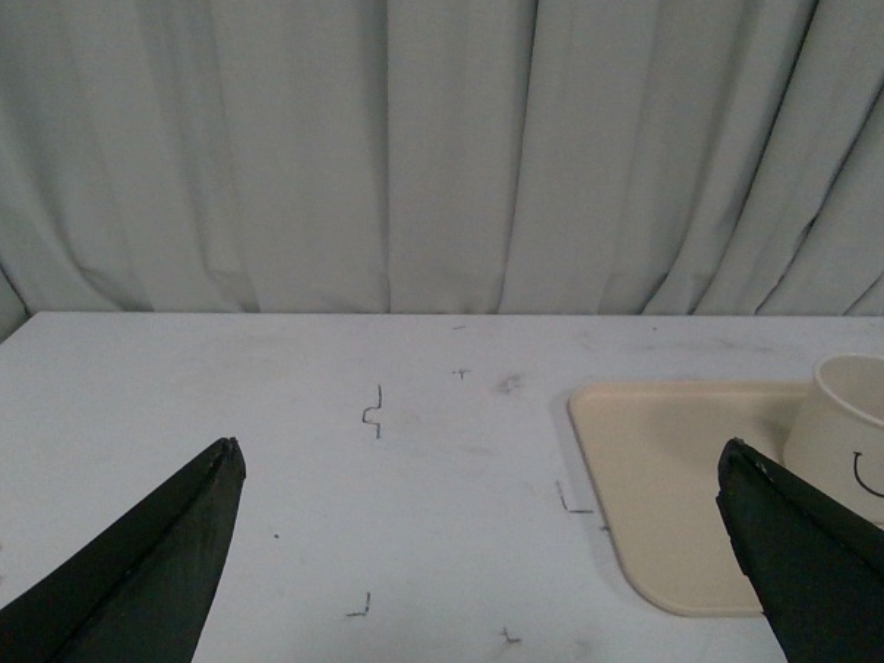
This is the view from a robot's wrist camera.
Relative to the jaws, the side-to-side position of the plate seen at (679, 460) is 20 centimeters to the right.
In the wrist camera image, the vertical offset of the plate seen at (679, 460) from the gripper's pointing line is 25 centimeters down.
In the gripper's forward direction, the gap from the tips to the plate seen at (679, 460) measures 26 centimeters.
